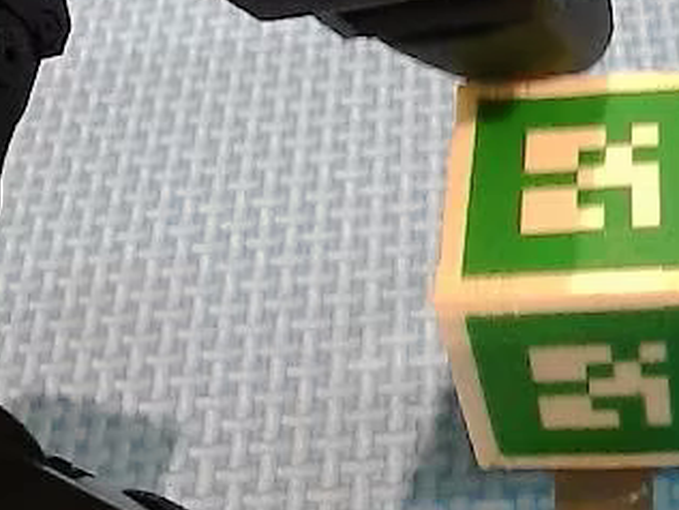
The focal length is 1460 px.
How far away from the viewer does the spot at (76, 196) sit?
About 0.234 m.
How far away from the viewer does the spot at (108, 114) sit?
About 0.244 m.
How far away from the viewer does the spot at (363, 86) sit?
About 0.233 m.
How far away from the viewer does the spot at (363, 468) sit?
About 0.192 m.
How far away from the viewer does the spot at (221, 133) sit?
About 0.233 m.
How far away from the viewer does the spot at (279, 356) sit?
About 0.204 m.
